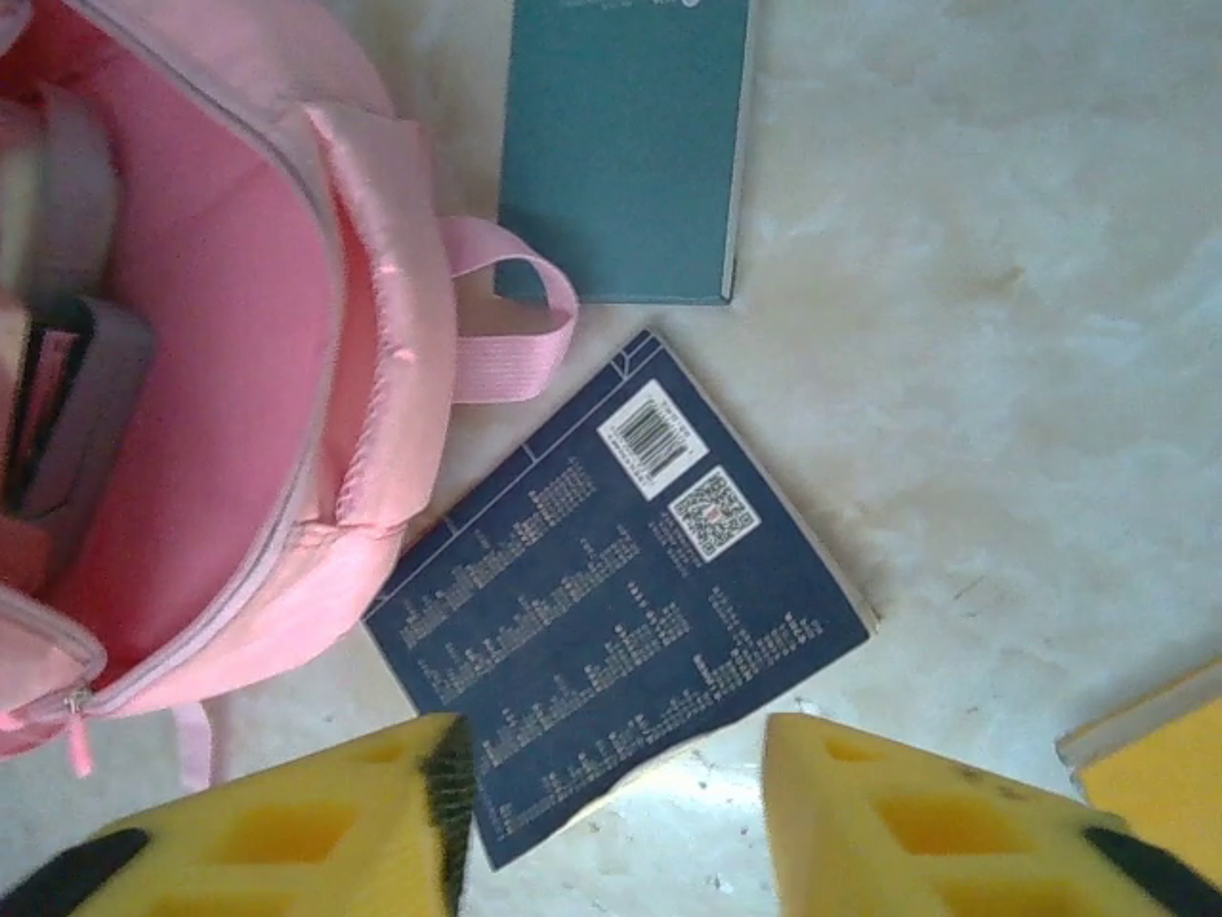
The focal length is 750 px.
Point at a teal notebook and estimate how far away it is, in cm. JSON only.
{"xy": [623, 144], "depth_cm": 27.3}
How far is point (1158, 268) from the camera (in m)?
0.212
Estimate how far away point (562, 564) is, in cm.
29.2
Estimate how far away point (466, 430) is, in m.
0.313
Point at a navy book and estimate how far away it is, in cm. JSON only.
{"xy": [611, 631], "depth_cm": 28.5}
